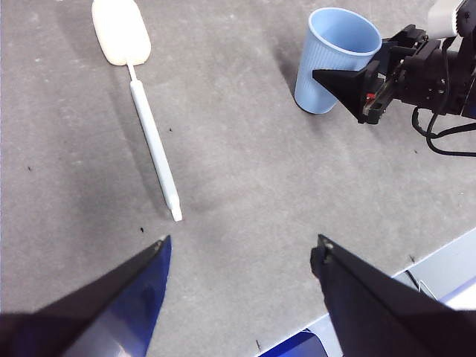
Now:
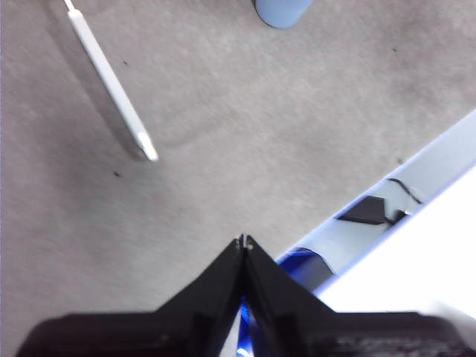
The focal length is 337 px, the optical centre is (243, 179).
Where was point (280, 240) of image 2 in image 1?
[286, 322]
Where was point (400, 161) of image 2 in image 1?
[413, 259]
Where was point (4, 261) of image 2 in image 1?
[22, 297]
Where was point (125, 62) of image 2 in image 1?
[170, 129]
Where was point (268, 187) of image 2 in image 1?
[281, 264]
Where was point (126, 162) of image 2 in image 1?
[153, 219]
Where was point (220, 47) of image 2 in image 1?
[256, 127]
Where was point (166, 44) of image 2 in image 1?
[209, 118]
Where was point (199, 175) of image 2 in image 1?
[218, 242]
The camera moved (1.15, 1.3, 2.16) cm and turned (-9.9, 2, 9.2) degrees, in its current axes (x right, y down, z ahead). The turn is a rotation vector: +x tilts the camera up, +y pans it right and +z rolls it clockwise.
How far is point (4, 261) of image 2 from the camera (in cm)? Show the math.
Same point in image 1: (22, 297)
Lens distortion: small
With the camera's turn undone = (22, 297) rotated by (9.9, -2, -9.2) degrees = (34, 270)
Disparity in x = 34 − 4 = 30 px
Pixels from centre = 34 − 243 = -209 px
Depth = (focal length × move right − pixels from centre × move ahead) / disparity = (337 × 1.15 − (-209) × 2.16) / 30 = (387.55 − (-451.44)) / 30 = 838.99 / 30 = 28.0 cm
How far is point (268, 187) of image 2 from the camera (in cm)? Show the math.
Same point in image 1: (281, 264)
Lens distortion: small
With the camera's turn undone = (281, 264) rotated by (9.9, -2, -9.2) degrees = (276, 198)
Disparity in y = 198 − 187 = 11 px
Pixels from centre = 198 − 179 = 19 px
Depth = (focal length × move down − pixels from centre × move ahead) / disparity = (337 × 1.3 − 19 × 2.16) / 11 = (438.1 − 41.04) / 11 = 397.06 / 11 = 36.1 cm
